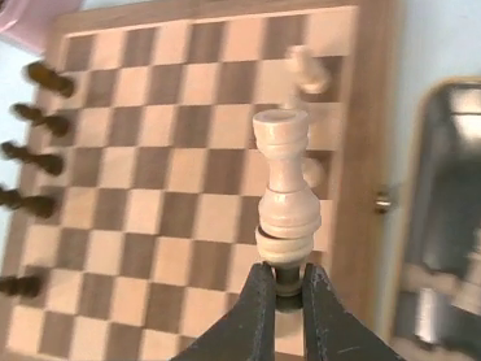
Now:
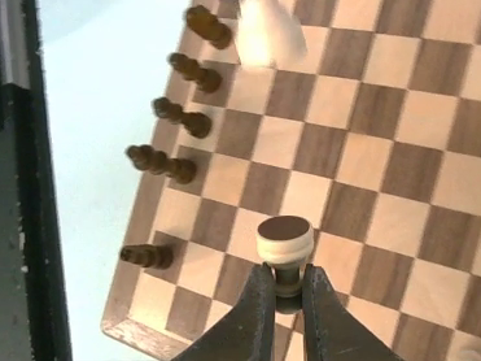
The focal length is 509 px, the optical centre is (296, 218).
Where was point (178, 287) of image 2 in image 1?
[46, 311]
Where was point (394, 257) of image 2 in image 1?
[216, 246]
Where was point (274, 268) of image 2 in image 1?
on the gripper
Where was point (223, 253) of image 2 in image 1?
[82, 273]
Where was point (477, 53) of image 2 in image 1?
[263, 67]
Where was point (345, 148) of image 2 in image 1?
[172, 162]
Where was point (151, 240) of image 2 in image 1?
[21, 274]
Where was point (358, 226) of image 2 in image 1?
[187, 225]
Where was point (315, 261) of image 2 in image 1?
[156, 263]
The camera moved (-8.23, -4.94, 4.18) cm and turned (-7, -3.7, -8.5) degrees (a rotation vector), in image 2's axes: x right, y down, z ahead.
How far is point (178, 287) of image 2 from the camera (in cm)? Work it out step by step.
Match in image 1: (46, 311)
Lens distortion: small
With the camera's turn undone = (46, 311) rotated by (7, 3.7, 8.5) degrees = (82, 212)
Disparity in x = 82 - 178 = -96 px
Pixels from centre = 82 - 296 = -214 px
Depth = (focal length · move right - pixels from centre · move ahead) / disparity = (509 · (-8.23) - (-214) · 4.18) / (-96) = (-4189.07 - (-894.52)) / (-96) = -3294.55 / (-96) = 34.3 cm
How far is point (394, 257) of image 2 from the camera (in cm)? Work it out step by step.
Match in image 1: (216, 246)
Lens distortion: small
With the camera's turn undone = (216, 246) rotated by (7, 3.7, 8.5) degrees = (251, 174)
Disparity in x = 251 - 394 = -143 px
Pixels from centre = 251 - 296 = -45 px
Depth = (focal length · move right - pixels from centre · move ahead) / disparity = (509 · (-8.23) - (-45) · 4.18) / (-143) = (-4189.07 - (-188.1)) / (-143) = -4000.97 / (-143) = 28.0 cm
